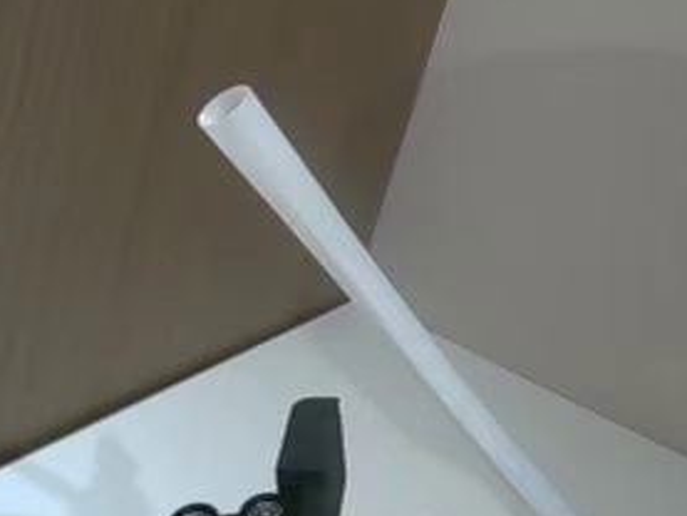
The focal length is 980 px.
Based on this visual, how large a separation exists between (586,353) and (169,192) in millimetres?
356

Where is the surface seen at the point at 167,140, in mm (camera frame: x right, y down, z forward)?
(-85, -58, 498)

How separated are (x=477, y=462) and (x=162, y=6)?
0.335m

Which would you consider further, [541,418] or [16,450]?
[541,418]

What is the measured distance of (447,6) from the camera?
0.712 meters

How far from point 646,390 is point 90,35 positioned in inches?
18.73

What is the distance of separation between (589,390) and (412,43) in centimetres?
29.1

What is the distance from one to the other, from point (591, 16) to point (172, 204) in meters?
0.324

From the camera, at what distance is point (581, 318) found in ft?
2.357

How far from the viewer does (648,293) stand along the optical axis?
68.7cm

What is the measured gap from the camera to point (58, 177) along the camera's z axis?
442 mm

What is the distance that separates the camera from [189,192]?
533mm

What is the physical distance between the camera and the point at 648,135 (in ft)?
2.164

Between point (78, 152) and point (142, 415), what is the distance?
7.04 inches

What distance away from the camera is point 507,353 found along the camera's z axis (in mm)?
757

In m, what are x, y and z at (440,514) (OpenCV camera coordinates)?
(0.055, 0.144, 0.550)

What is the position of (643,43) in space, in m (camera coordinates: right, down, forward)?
(0.205, -0.147, 0.645)

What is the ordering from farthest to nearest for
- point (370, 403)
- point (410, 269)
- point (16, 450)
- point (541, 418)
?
point (410, 269)
point (541, 418)
point (370, 403)
point (16, 450)

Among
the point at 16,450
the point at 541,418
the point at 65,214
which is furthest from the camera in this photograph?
the point at 541,418

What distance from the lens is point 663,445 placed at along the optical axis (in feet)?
2.328

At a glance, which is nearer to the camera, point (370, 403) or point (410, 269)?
point (370, 403)

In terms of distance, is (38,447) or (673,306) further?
(673,306)

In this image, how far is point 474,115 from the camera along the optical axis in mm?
722
